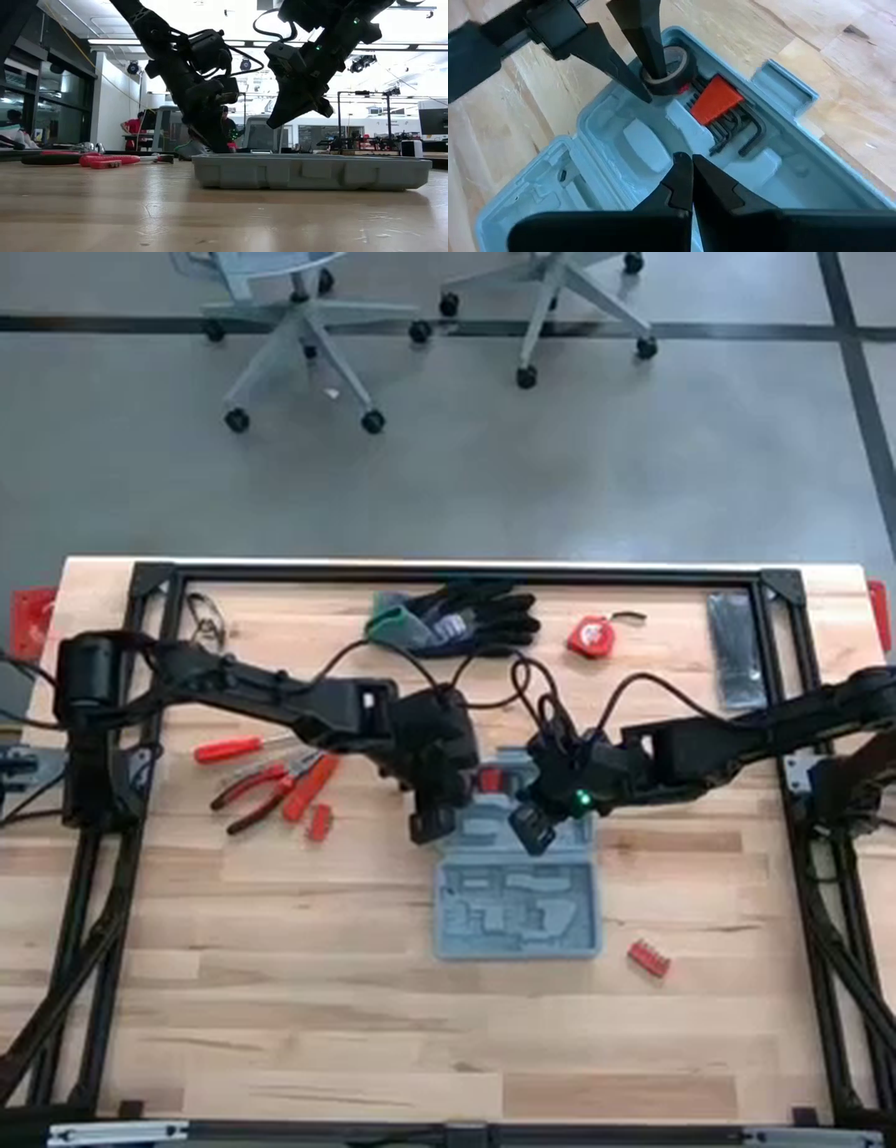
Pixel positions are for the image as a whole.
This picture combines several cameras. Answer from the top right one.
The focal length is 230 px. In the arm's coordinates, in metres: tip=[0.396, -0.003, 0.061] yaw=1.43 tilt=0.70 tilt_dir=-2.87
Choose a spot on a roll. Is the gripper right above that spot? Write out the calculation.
Roll: pixel (675, 66)
Spot straight below the gripper: (715, 174)
Error right in the picture ≈ -0.024 m
Error up in the picture ≈ 0.082 m
Picture right, in the arm's axes = (cos(yaw), sin(yaw)) = (cos(1.43), sin(1.43)) = (0.140, 0.990)
Picture up, in the arm's axes = (-sin(yaw), cos(yaw)) = (-0.990, 0.140)
Move = error right × picture right + error up × picture up = -0.024 × (0.140, 0.990) + 0.082 × (-0.990, 0.140) = (-0.085, -0.012) m
New position = tip + move = (0.396, -0.003) + (-0.085, -0.012) = (0.311, -0.015) m
Length of the move = √((-0.085)² + (-0.012)²) = 0.086 m
Lined up (within 0.02 m)? 0.086 ≥ 0.02, so no
